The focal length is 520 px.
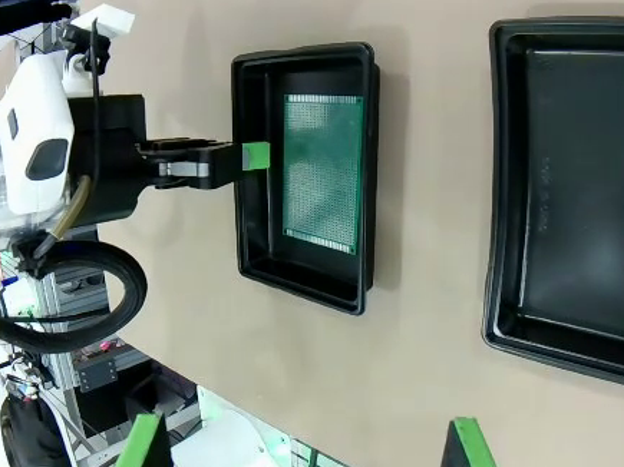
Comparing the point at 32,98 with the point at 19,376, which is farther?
the point at 19,376

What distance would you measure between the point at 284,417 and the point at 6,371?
1.95 metres

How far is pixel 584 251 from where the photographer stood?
270 mm

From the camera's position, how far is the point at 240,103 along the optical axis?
41.3 centimetres

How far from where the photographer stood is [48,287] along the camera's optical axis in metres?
1.53

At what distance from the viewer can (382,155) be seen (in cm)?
36.1

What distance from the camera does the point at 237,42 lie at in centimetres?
43.9

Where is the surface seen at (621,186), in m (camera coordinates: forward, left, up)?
(0.249, -0.172, 0.030)

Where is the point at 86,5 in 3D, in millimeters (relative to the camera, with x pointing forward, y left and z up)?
(636, 316, 334)

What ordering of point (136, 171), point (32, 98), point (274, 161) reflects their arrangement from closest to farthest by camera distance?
point (32, 98) < point (136, 171) < point (274, 161)

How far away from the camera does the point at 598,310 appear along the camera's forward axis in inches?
10.58

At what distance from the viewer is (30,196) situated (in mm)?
266

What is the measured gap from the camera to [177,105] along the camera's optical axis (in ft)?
1.71

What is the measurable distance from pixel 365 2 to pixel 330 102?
0.08 m

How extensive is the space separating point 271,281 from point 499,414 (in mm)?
211

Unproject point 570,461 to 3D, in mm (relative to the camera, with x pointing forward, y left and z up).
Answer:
(293, -178, -151)

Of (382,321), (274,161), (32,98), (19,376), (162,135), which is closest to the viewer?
(32,98)

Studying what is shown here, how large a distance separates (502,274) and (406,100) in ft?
0.44

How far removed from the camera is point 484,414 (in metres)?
0.34

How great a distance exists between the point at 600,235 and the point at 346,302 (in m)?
0.19

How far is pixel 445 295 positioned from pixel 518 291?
60 mm

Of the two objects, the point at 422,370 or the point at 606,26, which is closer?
the point at 606,26

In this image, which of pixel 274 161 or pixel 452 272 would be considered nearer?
pixel 452 272
